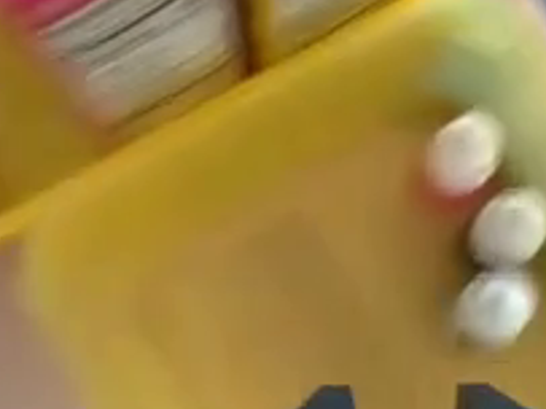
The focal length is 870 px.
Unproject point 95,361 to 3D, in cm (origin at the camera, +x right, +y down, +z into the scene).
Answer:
(-3.9, 3.5, 19.4)

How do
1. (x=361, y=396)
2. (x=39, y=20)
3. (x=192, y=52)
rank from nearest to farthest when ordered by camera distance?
1. (x=39, y=20)
2. (x=192, y=52)
3. (x=361, y=396)

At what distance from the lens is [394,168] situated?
0.833ft

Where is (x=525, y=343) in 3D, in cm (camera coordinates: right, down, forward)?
(7.2, 4.0, 24.3)

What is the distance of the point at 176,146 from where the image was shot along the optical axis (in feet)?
0.65

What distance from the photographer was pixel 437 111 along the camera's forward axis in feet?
0.81

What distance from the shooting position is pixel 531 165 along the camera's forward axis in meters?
0.21

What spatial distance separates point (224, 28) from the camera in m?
0.20

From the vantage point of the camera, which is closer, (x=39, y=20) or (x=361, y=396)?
(x=39, y=20)

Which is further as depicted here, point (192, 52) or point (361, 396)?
point (361, 396)

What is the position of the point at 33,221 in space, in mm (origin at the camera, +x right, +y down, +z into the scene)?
(-52, 4, 196)

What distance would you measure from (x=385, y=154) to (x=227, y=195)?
0.05 m

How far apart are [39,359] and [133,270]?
0.118ft

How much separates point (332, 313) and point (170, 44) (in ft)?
0.32

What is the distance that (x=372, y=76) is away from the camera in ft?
0.72

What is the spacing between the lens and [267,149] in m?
0.23

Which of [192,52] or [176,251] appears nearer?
[192,52]

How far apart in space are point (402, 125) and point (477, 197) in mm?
31

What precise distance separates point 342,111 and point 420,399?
0.08 meters

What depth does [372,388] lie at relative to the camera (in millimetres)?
244

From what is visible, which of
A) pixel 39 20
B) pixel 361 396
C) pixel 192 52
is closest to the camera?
pixel 39 20

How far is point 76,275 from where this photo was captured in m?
0.21

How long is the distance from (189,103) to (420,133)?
7.0 cm
